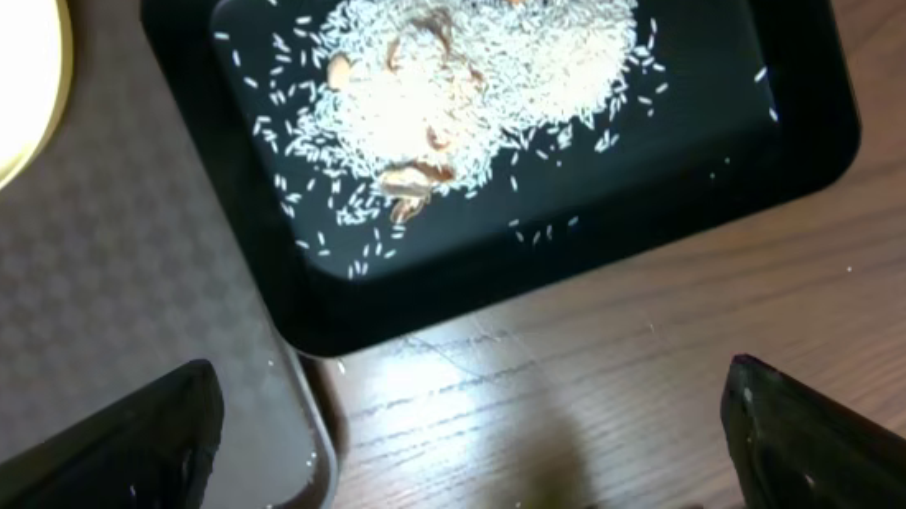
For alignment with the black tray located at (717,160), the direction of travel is right.
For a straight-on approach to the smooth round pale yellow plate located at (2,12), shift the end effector twenty-two centimetres to the left and five centimetres up.
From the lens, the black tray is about twenty-seven centimetres away.
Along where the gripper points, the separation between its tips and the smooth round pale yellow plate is twenty centimetres.
